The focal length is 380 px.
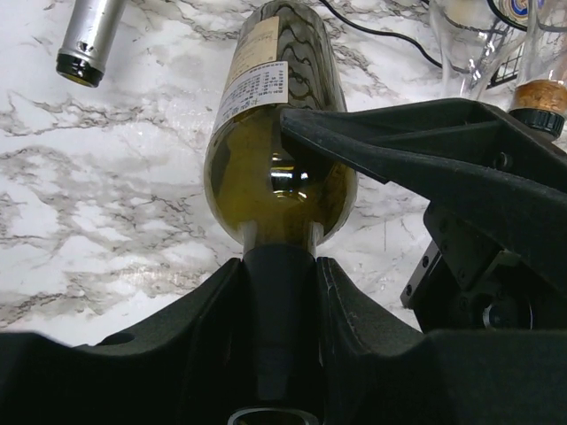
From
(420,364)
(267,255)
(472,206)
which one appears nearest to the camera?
(420,364)

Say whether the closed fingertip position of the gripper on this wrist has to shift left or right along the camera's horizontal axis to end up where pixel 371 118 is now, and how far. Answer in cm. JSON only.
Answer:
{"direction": "right", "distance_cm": 3.7}

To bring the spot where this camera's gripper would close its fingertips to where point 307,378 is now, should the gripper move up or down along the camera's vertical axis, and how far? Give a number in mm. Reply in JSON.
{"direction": "down", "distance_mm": 28}

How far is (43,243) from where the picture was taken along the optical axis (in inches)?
12.78

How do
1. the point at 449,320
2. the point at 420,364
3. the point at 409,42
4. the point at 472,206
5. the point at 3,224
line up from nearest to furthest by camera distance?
the point at 420,364 → the point at 472,206 → the point at 449,320 → the point at 3,224 → the point at 409,42

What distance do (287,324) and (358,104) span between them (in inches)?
10.96

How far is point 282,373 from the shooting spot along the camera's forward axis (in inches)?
4.32

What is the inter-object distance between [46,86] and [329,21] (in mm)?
243

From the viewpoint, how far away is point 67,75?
262 millimetres

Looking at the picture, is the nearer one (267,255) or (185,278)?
(267,255)

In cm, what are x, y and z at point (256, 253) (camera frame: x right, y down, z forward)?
(-0.9, 1.4, 13.5)

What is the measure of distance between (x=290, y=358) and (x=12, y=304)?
31.4cm

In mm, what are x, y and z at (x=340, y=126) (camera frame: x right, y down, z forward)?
(21, -32, 141)

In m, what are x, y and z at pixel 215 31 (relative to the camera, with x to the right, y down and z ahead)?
(-0.057, -0.154, 0.329)

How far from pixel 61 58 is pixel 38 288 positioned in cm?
18.9

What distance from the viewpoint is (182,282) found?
344 mm

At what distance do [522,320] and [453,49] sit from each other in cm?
29.3

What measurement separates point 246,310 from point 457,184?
0.248ft

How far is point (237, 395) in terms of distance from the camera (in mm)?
109

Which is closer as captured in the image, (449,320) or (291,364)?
(291,364)

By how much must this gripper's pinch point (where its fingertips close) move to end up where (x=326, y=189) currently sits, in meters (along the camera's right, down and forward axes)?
(0.019, -0.030, 0.005)

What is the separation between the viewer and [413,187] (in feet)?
0.390

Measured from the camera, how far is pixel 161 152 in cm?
33.1

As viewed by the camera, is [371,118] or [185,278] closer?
[371,118]

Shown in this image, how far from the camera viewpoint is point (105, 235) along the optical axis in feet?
1.086

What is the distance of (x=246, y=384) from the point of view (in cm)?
10.9

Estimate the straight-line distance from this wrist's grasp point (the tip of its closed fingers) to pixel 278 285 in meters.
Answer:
0.023
